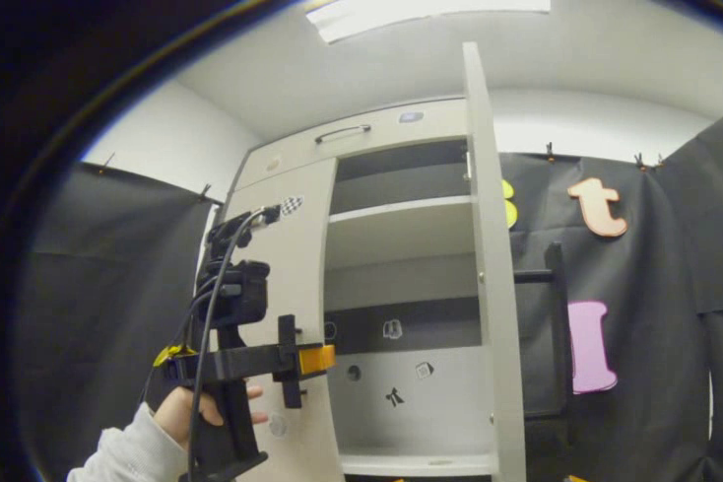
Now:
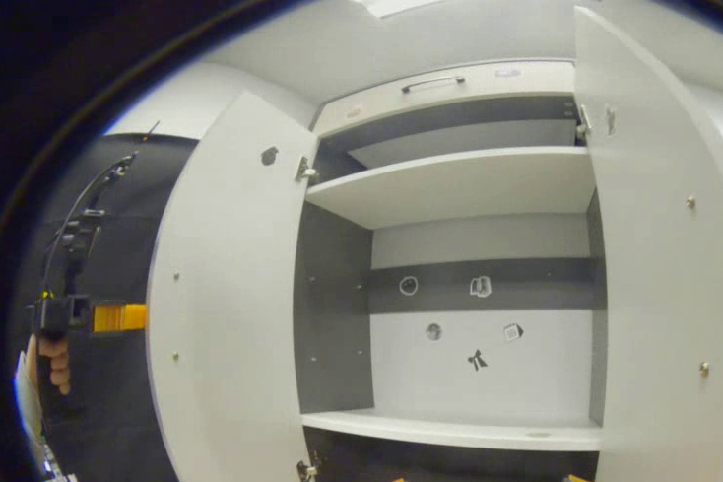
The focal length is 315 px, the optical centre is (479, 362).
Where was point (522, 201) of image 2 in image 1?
[423, 247]
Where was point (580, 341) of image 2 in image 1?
[483, 375]
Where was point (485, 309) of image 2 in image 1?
[398, 350]
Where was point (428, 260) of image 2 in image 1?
[345, 306]
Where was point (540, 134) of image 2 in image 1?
[441, 179]
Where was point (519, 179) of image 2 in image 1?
[415, 230]
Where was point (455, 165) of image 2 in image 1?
[355, 223]
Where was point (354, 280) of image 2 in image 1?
hidden
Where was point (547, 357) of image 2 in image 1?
[455, 390]
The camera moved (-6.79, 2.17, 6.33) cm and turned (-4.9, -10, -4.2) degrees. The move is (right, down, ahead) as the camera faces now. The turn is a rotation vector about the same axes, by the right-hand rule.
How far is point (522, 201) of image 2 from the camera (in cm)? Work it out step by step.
Match in image 1: (423, 247)
Lens distortion: too large to triangulate
Depth by eye ≈ 50.3 cm
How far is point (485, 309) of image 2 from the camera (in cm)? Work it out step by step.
Match in image 1: (398, 350)
Lens distortion: too large to triangulate
Depth by eye ≈ 60.9 cm
